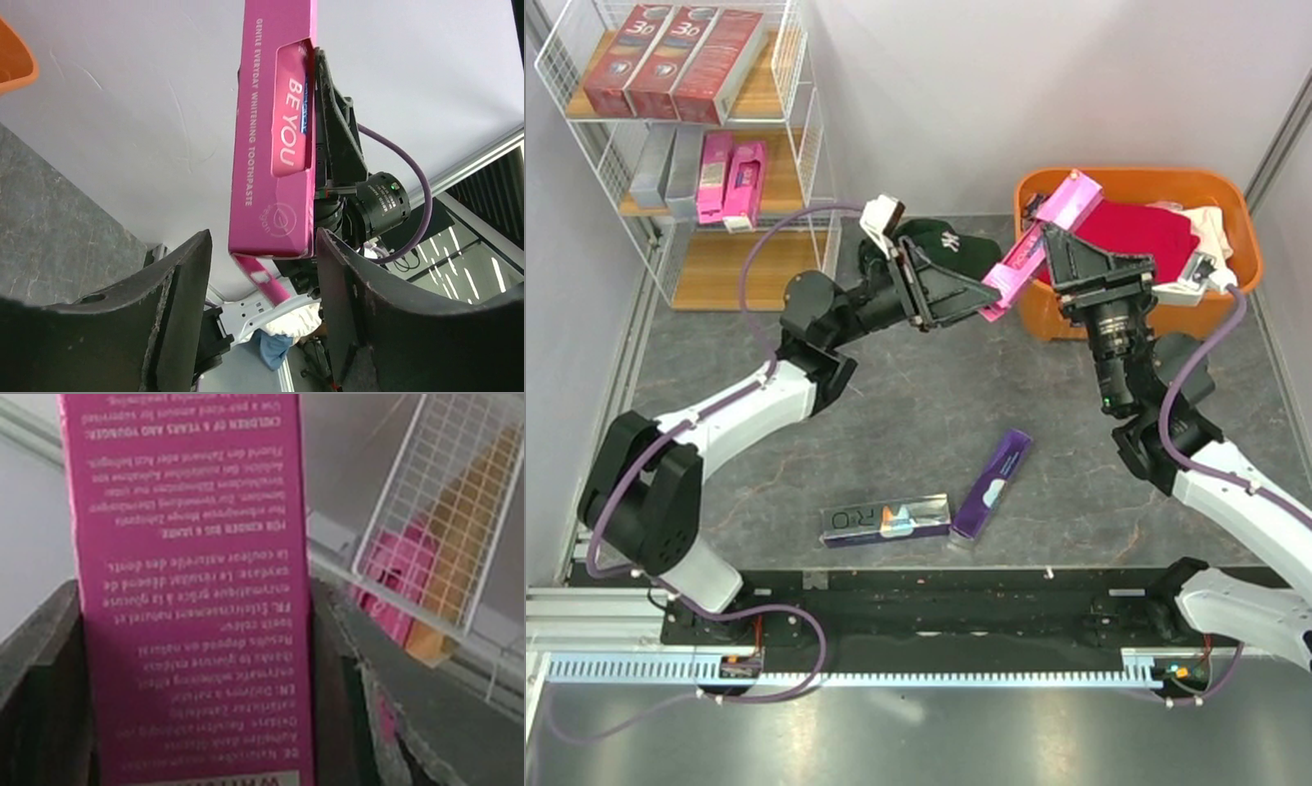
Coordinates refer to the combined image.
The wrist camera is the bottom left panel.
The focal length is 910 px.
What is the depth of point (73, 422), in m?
0.122
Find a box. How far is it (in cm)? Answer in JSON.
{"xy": [175, 569], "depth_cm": 12.8}
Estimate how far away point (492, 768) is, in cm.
7.5
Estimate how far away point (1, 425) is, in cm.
97.6
